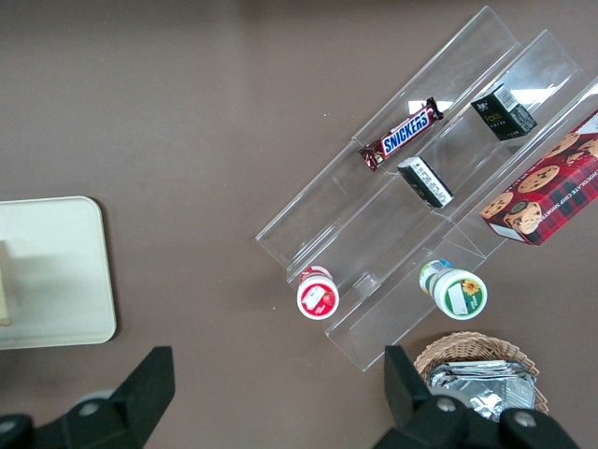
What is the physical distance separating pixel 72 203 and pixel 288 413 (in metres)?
0.517

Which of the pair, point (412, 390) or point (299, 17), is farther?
point (299, 17)

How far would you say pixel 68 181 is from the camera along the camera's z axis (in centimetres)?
62.3

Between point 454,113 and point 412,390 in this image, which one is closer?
point 412,390

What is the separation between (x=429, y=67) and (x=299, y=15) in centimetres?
22.2

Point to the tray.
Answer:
(50, 270)

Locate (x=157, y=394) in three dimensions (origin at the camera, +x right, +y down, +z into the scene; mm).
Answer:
(-49, 58, 125)

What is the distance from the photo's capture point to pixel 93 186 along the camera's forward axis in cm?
62.3

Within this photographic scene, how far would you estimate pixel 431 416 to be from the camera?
0.311 ft

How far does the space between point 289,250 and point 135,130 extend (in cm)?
32.0

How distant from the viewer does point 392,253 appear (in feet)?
2.036

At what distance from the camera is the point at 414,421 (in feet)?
0.310

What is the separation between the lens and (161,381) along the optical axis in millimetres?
128

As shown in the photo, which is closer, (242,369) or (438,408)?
(438,408)

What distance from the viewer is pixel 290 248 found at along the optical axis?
62.6 cm

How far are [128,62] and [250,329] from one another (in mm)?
484

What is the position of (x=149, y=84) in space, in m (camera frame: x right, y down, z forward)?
(-0.251, -0.222, 0.604)

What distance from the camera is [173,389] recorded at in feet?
0.475
